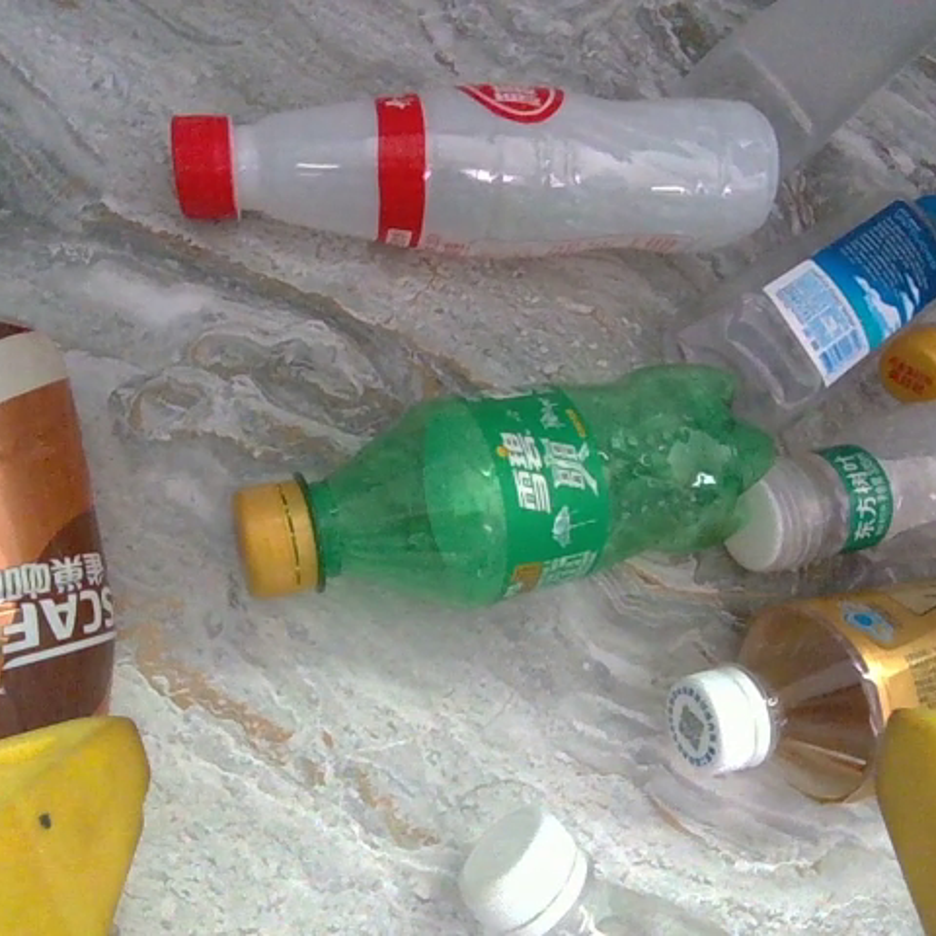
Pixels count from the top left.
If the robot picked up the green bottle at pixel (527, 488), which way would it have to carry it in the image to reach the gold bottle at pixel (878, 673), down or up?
down
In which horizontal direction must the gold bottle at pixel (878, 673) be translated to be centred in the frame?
left
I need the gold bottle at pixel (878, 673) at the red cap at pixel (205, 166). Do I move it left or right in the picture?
left
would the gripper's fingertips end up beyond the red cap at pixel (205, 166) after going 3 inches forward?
no
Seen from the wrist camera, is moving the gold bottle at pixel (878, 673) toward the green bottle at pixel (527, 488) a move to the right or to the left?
left
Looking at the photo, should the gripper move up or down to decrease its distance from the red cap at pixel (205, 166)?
up
